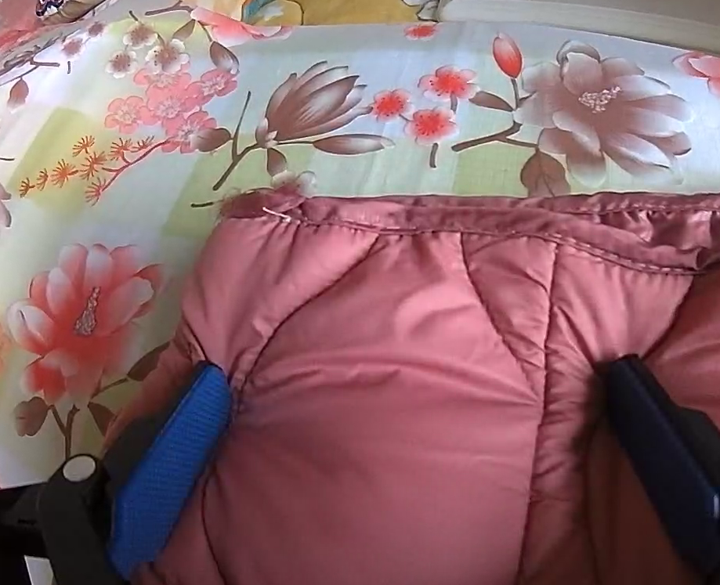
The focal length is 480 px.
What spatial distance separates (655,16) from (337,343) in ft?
1.778

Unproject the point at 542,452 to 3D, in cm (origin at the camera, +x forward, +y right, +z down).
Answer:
(9.7, 3.9, 3.6)

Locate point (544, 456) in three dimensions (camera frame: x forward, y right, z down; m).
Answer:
(0.096, 0.039, 0.037)

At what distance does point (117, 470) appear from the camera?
0.247 ft

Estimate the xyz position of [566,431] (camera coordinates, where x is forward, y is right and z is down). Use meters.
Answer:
(0.098, 0.045, 0.032)

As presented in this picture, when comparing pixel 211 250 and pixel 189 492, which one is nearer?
pixel 189 492

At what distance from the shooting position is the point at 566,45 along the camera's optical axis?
189 mm

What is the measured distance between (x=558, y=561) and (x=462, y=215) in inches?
3.45

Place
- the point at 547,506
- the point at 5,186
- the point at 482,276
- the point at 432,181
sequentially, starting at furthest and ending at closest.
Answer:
the point at 5,186 > the point at 432,181 > the point at 482,276 > the point at 547,506

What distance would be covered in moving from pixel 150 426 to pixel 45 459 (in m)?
0.114

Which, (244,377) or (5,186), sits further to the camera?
(5,186)

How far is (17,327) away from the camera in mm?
178

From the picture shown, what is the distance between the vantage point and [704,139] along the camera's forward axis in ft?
0.496

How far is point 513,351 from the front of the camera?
10.6 cm

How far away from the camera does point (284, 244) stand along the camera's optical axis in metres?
0.125

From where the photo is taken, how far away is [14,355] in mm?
173

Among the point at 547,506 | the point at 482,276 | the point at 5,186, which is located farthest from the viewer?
the point at 5,186

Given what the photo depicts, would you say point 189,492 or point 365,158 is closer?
point 189,492

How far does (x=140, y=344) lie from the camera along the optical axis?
0.166 metres

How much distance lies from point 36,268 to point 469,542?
0.206 m

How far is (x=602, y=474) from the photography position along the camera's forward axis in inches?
3.56

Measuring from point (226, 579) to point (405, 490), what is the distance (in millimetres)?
45

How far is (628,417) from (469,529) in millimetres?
40
